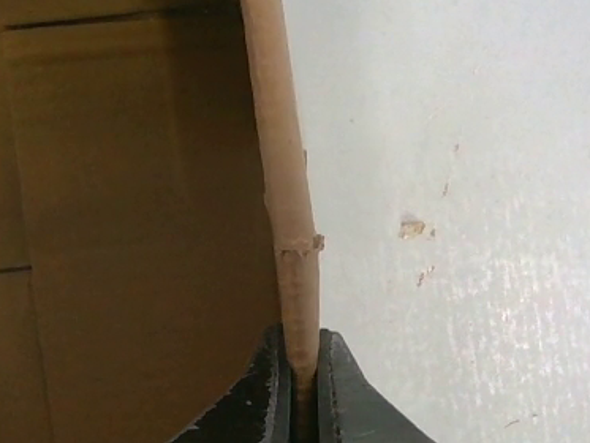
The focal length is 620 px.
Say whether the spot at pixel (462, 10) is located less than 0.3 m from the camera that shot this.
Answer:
yes
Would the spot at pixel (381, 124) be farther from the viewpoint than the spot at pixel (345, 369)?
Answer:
yes
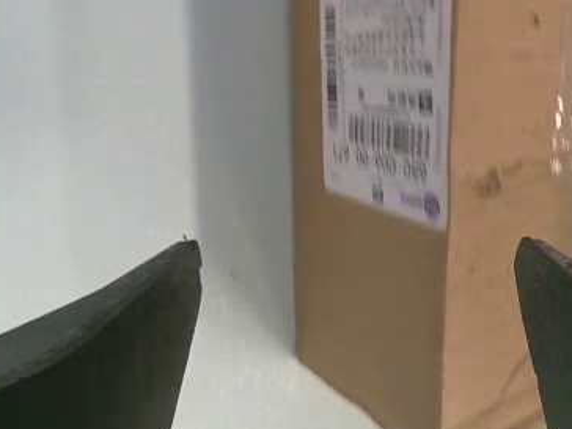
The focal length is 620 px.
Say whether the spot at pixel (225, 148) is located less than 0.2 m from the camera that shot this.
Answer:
no
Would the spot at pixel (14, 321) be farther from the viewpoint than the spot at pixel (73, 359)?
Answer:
yes
